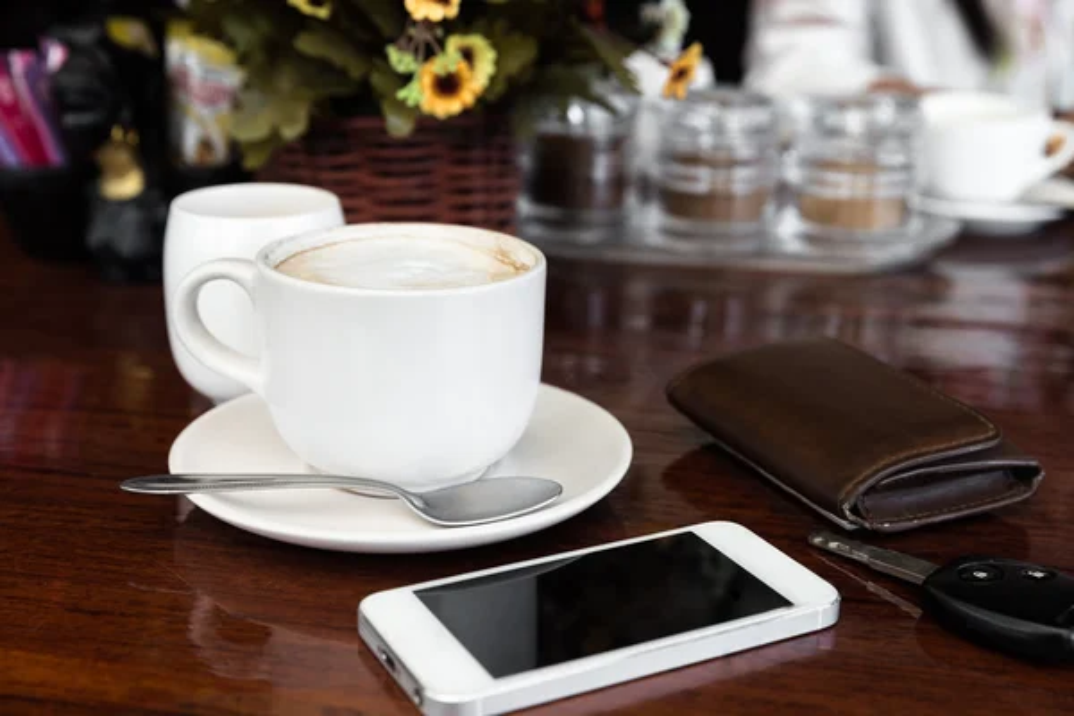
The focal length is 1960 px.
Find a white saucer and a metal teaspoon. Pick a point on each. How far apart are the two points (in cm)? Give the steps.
White saucer: pixel (387, 521), depth ≈ 59.7 cm
Metal teaspoon: pixel (421, 503), depth ≈ 59.3 cm
Gap across the image ≈ 1.2 cm
Depth gap = 59.7 − 59.3 = 0.4 cm
Straight-line distance = √(gap across the image² + depth gap²) = √(1.2² + 0.4²) = 1.3 cm
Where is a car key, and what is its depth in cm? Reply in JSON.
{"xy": [983, 596], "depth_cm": 55.7}
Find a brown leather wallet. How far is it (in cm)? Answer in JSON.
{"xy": [854, 435], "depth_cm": 62.8}
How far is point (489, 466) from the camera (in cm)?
63.5
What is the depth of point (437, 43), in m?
0.822
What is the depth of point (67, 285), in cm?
88.8
